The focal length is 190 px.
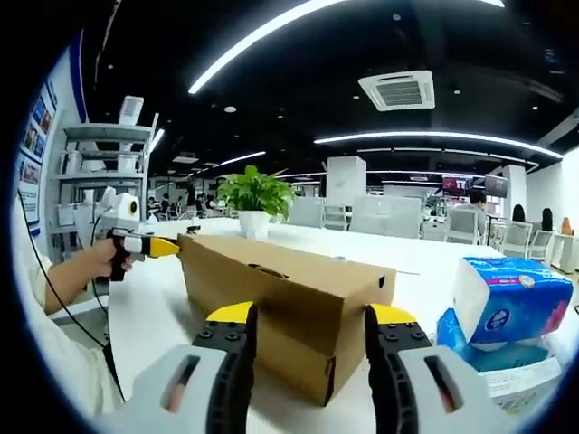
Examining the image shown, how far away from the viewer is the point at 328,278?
118 millimetres

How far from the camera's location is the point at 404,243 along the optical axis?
2.707 ft

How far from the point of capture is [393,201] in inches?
43.56

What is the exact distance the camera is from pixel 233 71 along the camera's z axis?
1.845 metres

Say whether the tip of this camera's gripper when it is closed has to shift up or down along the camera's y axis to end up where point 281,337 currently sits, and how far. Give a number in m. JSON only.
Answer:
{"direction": "down", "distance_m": 0.025}

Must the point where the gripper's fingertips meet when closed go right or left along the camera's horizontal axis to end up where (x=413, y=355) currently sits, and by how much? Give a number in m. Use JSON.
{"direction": "right", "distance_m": 0.030}

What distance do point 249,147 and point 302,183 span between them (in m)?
1.775

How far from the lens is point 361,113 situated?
284.1 centimetres

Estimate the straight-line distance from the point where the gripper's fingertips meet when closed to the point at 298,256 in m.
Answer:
0.059

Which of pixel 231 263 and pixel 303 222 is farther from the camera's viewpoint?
pixel 303 222

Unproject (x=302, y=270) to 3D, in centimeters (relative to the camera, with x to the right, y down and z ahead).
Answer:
(-0.1, 3.5, 13.1)

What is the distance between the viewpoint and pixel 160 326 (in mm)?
176

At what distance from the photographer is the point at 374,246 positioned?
77.1cm

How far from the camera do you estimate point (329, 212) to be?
364.7 cm

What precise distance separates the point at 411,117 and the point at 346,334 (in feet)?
12.071

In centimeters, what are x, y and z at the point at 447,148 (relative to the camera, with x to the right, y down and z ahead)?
(359.6, -180.9, 353.1)

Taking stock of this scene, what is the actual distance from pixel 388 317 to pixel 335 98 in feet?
10.258

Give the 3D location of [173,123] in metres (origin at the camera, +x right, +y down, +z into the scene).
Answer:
(-2.742, -2.040, 2.899)

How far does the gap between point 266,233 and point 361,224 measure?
2.040 feet

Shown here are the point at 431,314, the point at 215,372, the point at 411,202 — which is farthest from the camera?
the point at 411,202

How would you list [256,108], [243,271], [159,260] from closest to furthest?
[243,271] < [159,260] < [256,108]

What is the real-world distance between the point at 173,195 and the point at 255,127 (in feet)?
11.641

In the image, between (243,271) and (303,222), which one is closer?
(243,271)

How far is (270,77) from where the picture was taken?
6.692 feet

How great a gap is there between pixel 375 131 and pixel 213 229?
3.631 m

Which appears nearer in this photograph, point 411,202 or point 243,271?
point 243,271

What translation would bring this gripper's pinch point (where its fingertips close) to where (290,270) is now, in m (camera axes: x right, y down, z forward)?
(-0.020, -0.021, 0.001)
